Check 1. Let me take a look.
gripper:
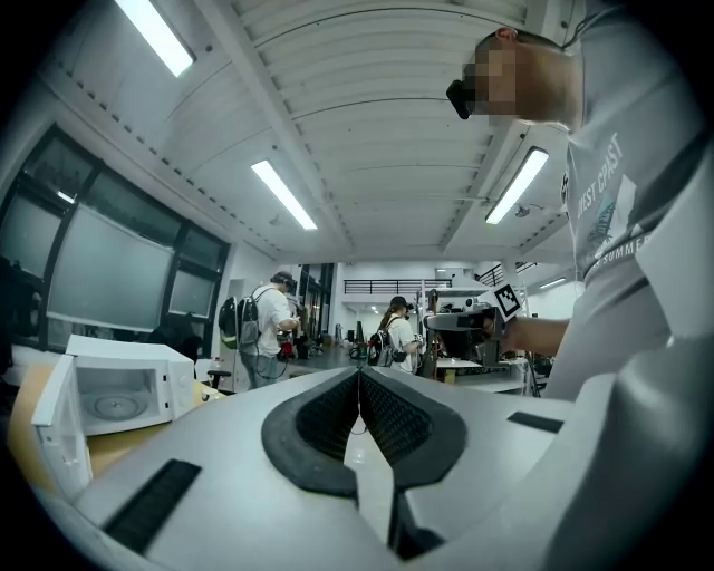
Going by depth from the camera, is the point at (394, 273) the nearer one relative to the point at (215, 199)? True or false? false
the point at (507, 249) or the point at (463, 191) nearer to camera the point at (463, 191)
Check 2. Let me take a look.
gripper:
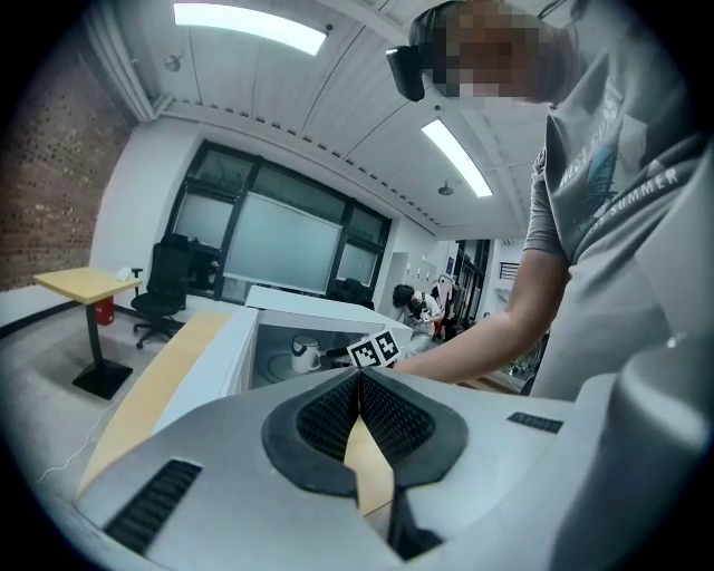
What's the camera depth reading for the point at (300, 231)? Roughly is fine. 260cm
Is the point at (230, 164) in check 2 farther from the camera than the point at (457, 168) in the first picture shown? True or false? true
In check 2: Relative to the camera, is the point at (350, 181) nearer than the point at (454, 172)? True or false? false
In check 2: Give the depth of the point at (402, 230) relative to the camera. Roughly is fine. 318cm
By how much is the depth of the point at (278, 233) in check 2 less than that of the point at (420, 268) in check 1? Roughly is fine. 322cm
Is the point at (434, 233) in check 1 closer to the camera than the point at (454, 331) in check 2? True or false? true
